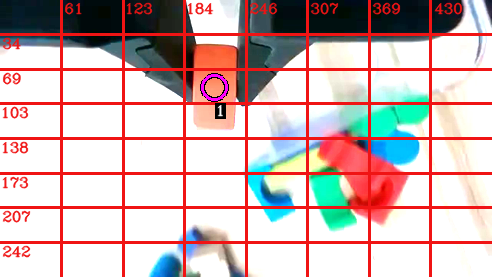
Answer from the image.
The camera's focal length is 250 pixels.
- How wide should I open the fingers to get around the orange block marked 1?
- ~1.6 centimetres
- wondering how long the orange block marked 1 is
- ~3.1 centimetres
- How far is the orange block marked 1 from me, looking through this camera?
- ~9.0 centimetres
